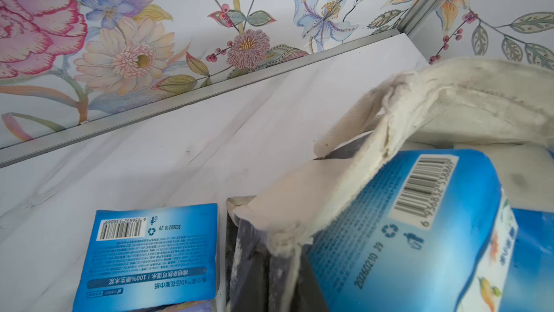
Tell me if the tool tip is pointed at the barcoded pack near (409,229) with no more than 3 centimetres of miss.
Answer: no
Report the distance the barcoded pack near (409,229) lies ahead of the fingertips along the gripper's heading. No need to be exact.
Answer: 1 centimetre or so.
